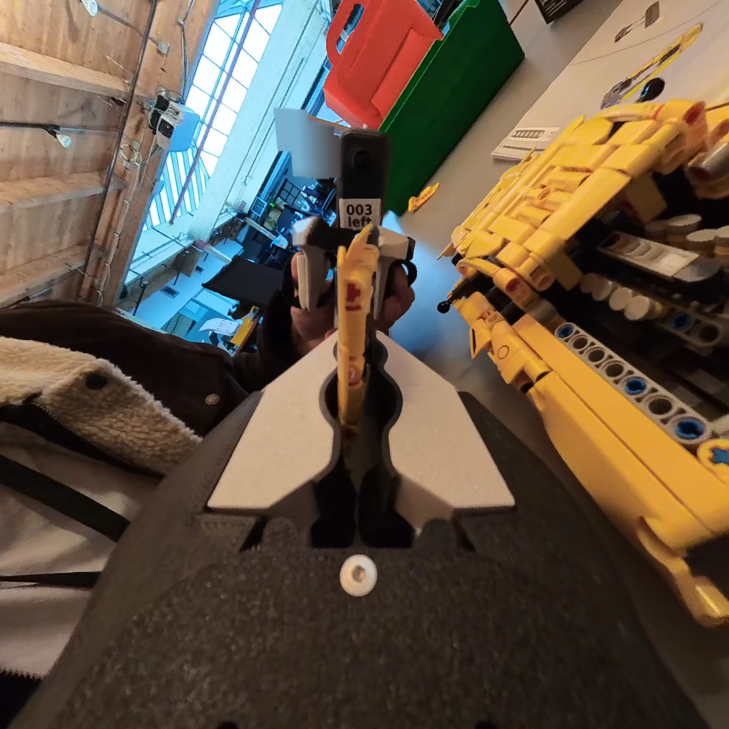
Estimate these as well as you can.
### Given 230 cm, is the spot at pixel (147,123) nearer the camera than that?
No

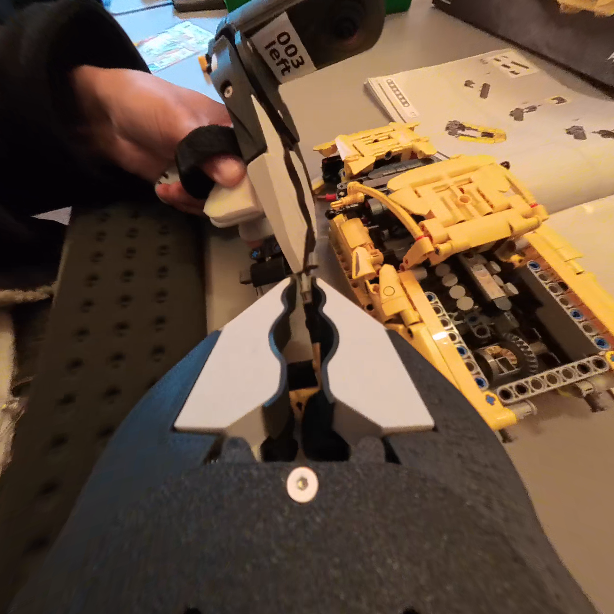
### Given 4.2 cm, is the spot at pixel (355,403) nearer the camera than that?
No

